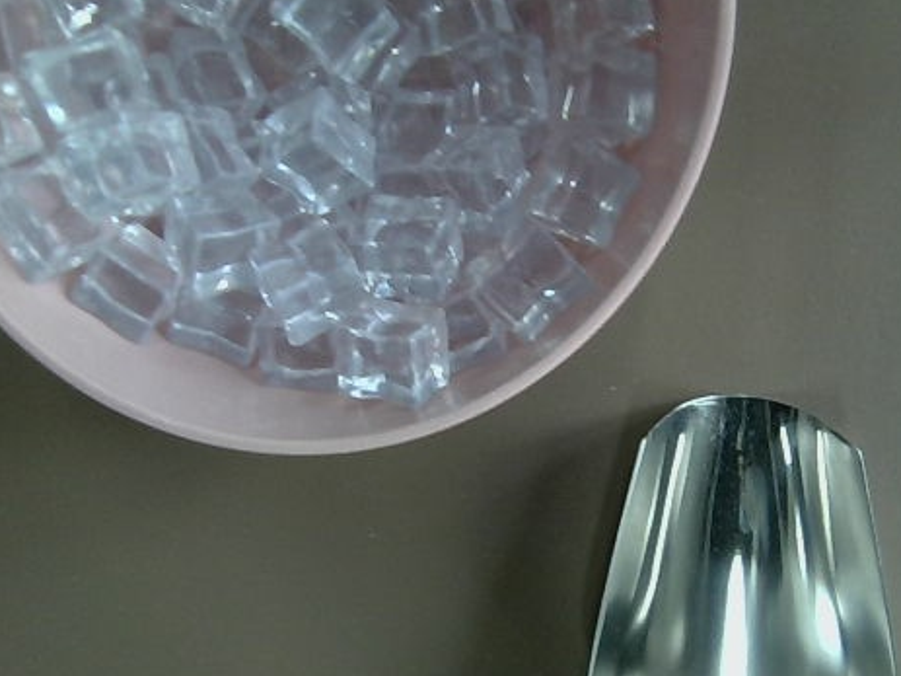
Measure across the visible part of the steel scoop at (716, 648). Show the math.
True span ≈ 9.5 cm
Edges: (594, 648), (892, 648)
Span in the image = 892 - 594 = 298 px
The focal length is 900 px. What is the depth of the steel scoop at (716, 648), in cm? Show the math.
Distance from the camera = focal length × true span / span in the image = 900 × 9.5 / 298 = 28.7 cm
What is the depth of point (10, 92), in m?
0.234
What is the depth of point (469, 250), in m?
0.240
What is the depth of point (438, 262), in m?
0.241
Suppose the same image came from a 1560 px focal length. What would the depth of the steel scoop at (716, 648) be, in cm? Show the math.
Distance from the camera = focal length × true span / span in the image = 1560 × 9.5 / 298 = 49.7 cm
